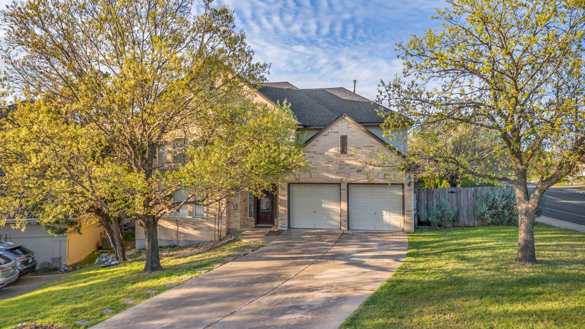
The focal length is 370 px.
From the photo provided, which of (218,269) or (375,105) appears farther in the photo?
(375,105)

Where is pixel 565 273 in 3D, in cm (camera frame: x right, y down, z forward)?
(629, 252, 856)

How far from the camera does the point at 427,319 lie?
6.68 meters

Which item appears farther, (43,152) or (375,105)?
(375,105)

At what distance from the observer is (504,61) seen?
29.0 ft

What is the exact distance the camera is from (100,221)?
56.8ft

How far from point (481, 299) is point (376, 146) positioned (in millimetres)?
9519

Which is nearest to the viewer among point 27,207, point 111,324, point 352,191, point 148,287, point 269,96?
point 111,324

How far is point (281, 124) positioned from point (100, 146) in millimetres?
6133

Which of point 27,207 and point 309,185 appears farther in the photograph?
point 309,185

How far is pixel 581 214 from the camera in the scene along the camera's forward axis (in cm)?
2372

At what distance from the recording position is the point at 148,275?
1144 cm

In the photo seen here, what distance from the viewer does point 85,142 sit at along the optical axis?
34.6 feet

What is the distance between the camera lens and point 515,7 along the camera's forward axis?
870cm

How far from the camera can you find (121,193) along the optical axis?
1038 cm

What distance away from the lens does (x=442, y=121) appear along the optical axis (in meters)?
9.55

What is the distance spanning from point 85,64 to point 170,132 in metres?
3.20

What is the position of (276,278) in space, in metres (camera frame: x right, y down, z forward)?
(-0.44, 3.17, 10.33)

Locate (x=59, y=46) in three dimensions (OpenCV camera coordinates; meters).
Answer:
(-6.67, -3.39, 10.62)

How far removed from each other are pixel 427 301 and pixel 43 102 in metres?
11.5

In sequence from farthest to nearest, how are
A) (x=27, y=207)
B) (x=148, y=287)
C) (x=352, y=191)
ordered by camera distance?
(x=352, y=191)
(x=27, y=207)
(x=148, y=287)

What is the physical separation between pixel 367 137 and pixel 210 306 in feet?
34.4

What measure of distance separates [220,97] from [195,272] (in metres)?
5.51
